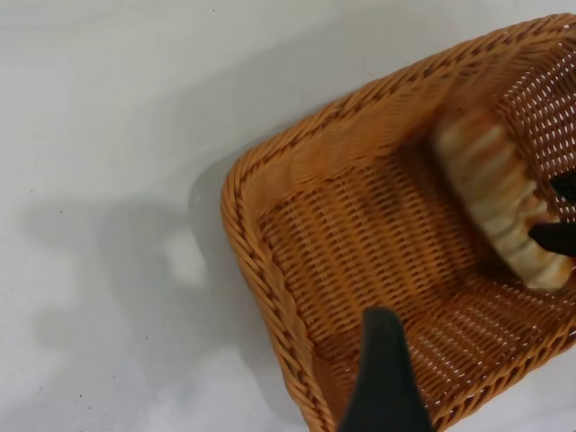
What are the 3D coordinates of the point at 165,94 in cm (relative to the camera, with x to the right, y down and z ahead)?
(-9.1, -9.1, 39.2)

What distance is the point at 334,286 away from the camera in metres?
0.406

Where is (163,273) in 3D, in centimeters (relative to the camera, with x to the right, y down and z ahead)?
(-9.1, 3.5, 38.5)

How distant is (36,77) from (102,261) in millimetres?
129

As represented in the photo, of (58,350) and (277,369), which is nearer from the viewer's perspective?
(58,350)

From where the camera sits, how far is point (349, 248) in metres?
0.412

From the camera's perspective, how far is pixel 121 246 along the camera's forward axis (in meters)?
0.378

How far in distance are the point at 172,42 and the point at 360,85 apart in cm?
14.6

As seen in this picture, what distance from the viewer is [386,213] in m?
0.423

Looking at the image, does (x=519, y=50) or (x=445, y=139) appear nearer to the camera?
(x=519, y=50)

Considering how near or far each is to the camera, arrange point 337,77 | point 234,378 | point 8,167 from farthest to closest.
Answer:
point 337,77
point 234,378
point 8,167

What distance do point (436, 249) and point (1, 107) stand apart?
32.4cm

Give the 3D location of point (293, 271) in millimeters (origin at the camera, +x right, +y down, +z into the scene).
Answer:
(0, 36, 398)

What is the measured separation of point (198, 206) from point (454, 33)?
25.7 cm

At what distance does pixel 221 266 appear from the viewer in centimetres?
39.6

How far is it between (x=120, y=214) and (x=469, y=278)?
269mm

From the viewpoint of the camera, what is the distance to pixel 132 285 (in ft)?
1.241

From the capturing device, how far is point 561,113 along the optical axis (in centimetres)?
42.8

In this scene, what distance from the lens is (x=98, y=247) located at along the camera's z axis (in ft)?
1.226

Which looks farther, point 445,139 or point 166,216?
point 445,139

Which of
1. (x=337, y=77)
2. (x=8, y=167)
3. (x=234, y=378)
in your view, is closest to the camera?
(x=8, y=167)

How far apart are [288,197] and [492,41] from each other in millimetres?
172

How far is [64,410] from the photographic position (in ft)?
1.188
